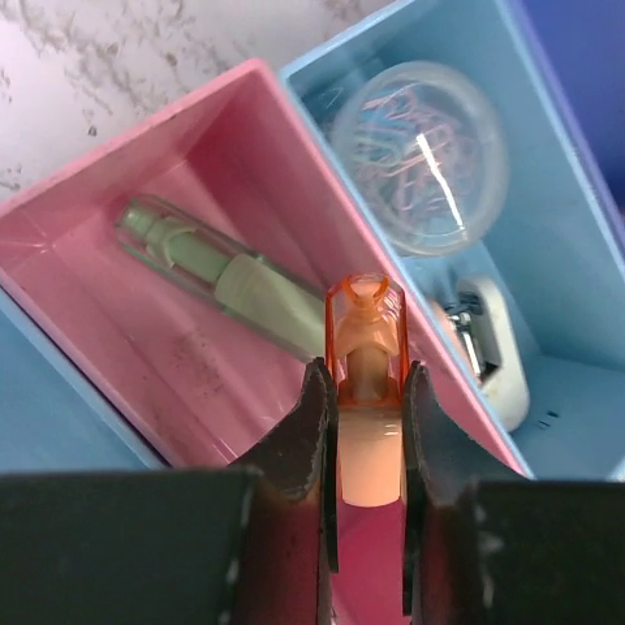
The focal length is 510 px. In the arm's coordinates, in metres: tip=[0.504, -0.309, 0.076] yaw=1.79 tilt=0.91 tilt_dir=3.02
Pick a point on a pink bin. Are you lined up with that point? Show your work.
Pink bin: at (227, 152)
Going straight down, the gripper lands at: (375, 378)
Gap right in the image ≈ -0.035 m
Gap up in the image ≈ 0.074 m
Image right, in the arm's axes = (cos(yaw), sin(yaw)) = (cos(1.79), sin(1.79)) = (-0.217, 0.976)
Image up, in the arm's axes = (-sin(yaw), cos(yaw)) = (-0.976, -0.217)
Move = gap right × image right + gap up × image up = -0.035 × (-0.217, 0.976) + 0.074 × (-0.976, -0.217) = (-0.065, -0.050) m
New position = tip + move = (0.504, -0.309) + (-0.065, -0.050) = (0.439, -0.359) m
Length of the move = √((-0.065)² + (-0.050)²) = 0.082 m
Lined up (within 0.02 m)? 0.082 ≥ 0.02, so no
